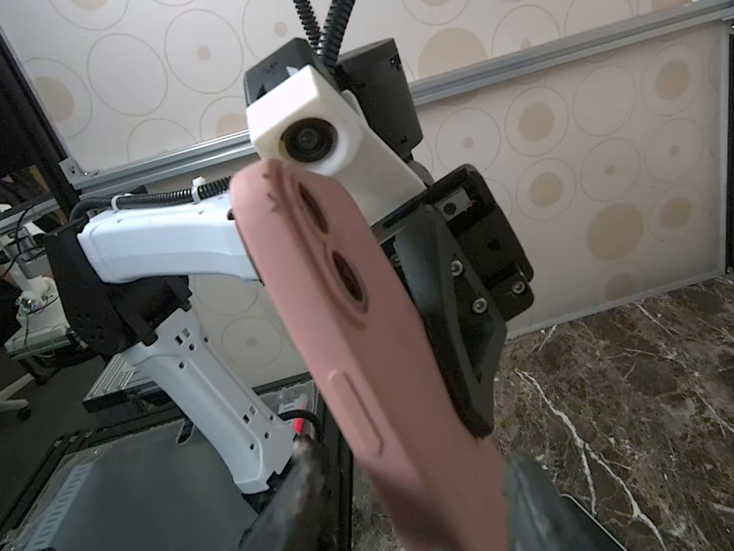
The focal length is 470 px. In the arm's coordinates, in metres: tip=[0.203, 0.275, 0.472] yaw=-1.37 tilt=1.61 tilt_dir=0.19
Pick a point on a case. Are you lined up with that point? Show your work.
Case: pixel (376, 378)
Going straight down, the gripper lands at: (410, 482)
Offset right in the image ≈ -0.005 m
Offset up in the image ≈ 0.014 m
Image right, in the arm's axes = (cos(yaw), sin(yaw)) = (cos(-1.37), sin(-1.37)) = (0.199, -0.980)
Image up, in the arm's axes = (-sin(yaw), cos(yaw)) = (0.980, 0.199)
Move = offset right × image right + offset up × image up = -0.005 × (0.199, -0.980) + 0.014 × (0.980, 0.199) = (0.013, 0.008) m
New position = tip + move = (0.203, 0.275) + (0.013, 0.008) = (0.216, 0.283) m
Length of the move = √(0.013² + 0.008²) = 0.015 m
Lined up (within 0.02 m)? 0.015 < 0.02, so yes
